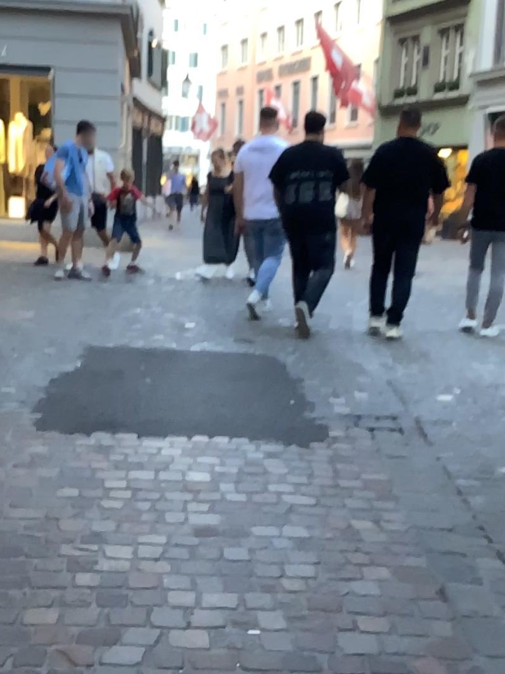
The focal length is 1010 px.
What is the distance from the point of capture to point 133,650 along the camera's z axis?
2.54m

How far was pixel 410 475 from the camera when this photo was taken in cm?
420

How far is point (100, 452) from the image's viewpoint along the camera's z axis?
14.0 feet

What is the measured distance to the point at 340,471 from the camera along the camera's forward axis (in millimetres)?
4210

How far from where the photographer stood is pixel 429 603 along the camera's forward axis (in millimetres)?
2981

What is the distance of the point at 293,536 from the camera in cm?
343

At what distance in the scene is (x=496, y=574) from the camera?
10.6 feet
